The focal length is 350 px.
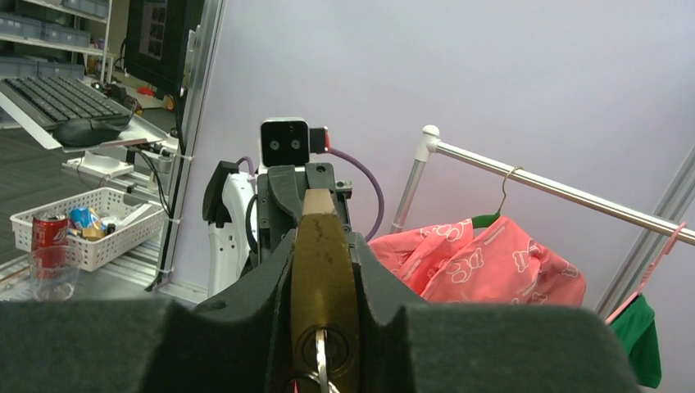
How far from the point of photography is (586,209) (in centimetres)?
75.1

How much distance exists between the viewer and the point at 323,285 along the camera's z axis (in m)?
0.09

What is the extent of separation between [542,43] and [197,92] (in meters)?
0.70

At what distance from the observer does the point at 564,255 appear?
2.572ft

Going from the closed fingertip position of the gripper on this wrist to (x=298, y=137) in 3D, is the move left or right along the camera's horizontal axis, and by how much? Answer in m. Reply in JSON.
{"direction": "left", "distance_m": 0.032}

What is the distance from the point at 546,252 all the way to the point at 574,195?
0.421 feet

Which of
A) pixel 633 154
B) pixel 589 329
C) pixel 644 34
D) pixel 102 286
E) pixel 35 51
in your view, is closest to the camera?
pixel 589 329

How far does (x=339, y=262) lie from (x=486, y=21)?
0.74 m

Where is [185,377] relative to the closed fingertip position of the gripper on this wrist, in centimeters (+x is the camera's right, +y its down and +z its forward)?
(-0.8, -0.3, -11.8)

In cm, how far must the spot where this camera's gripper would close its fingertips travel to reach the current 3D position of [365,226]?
66.2

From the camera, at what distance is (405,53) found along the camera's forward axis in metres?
0.71

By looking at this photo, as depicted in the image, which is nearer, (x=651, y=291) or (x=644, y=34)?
(x=644, y=34)

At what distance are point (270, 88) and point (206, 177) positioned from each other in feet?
0.81

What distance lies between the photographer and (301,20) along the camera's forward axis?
2.323 feet

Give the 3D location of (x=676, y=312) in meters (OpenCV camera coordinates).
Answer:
(0.638, 0.226, 0.672)

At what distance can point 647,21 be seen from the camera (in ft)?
2.15

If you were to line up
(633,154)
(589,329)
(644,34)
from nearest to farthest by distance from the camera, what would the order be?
(589,329)
(644,34)
(633,154)

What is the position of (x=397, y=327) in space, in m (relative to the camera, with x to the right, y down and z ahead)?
(0.005, 0.012, 0.033)

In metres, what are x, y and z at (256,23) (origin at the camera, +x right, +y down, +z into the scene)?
(-0.179, -0.349, 0.716)

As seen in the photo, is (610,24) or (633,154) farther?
(633,154)

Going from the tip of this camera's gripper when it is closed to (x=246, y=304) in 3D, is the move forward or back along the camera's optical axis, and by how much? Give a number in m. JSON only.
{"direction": "back", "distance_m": 0.074}

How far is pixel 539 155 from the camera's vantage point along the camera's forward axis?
0.73 m

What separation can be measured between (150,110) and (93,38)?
3.982 ft

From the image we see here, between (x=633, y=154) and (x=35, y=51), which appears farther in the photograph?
(x=35, y=51)

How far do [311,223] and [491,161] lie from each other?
20.17 inches

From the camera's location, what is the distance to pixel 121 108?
2.441 ft

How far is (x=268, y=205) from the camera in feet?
0.84
